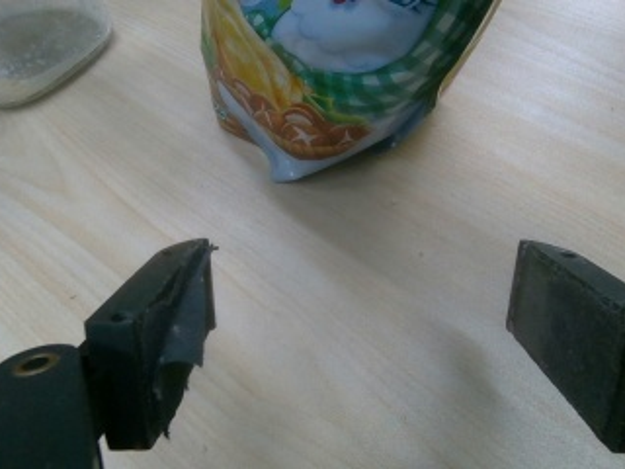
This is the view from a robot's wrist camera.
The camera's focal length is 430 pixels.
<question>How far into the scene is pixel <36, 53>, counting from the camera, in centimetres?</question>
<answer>I'd say 18.4 centimetres.</answer>
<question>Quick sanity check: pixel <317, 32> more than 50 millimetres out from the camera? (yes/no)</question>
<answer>Yes.</answer>
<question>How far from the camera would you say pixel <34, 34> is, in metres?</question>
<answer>The depth is 0.190 metres.</answer>
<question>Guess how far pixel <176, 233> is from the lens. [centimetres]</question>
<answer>About 14.6 centimetres from the camera.</answer>
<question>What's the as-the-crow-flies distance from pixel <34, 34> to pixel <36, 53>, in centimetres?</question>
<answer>My estimate is 1.3 centimetres.</answer>
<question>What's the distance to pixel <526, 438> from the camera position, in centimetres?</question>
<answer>The depth is 10.4 centimetres.</answer>
